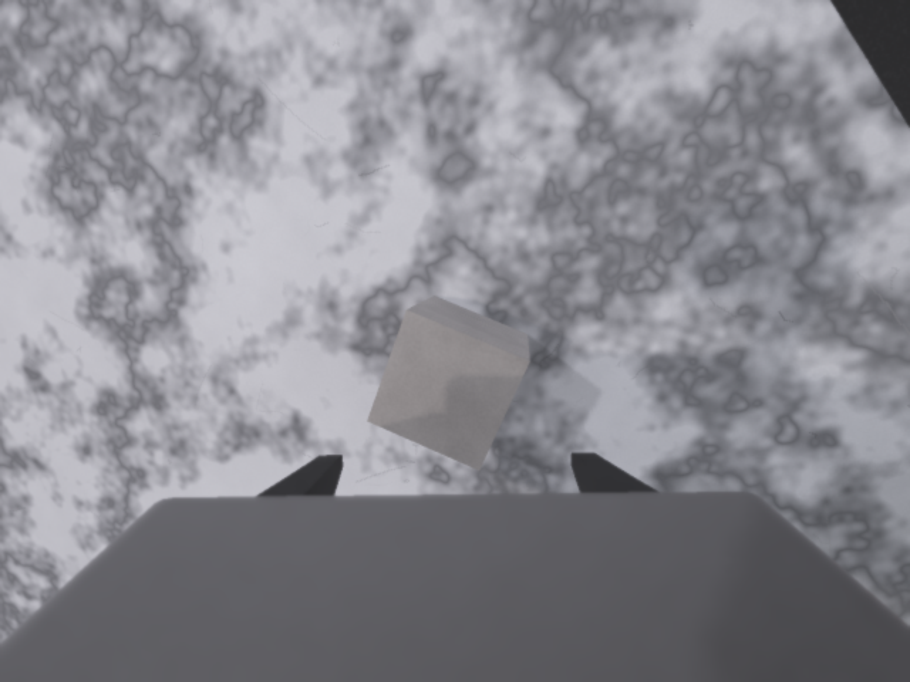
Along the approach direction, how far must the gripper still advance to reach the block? 20 mm
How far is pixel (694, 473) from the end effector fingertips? 119 mm
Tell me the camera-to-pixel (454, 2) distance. 146 mm
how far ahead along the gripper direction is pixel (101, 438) 93 mm
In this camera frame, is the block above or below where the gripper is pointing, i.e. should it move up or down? up
